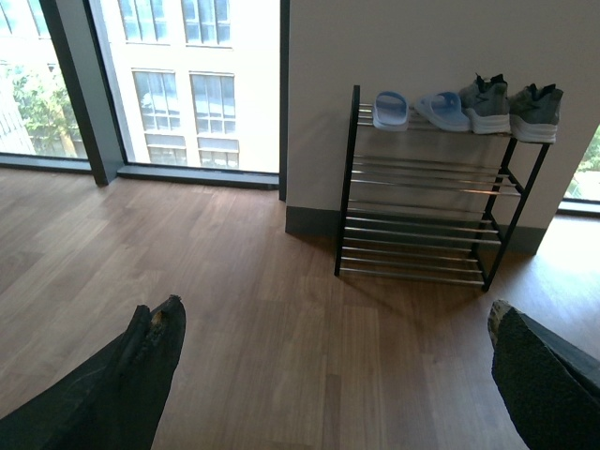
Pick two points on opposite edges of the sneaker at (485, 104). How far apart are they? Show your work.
Real span: about 9.7 cm
Endpoints: (462, 106), (507, 103)
Span in pixels = sqrt((507 - 462)^2 + (106 - 103)^2) = 45 px
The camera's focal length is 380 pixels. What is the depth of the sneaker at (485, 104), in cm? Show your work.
Distance = focal length * real span / span in pixels = 380 * 9.7 / 45 = 81.9 cm
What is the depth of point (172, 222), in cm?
132.7
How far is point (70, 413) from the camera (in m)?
0.060
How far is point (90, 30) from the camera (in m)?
1.404
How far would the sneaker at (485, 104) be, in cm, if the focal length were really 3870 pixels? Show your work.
Distance = focal length * real span / span in pixels = 3870 * 9.7 / 45 = 834.2 cm
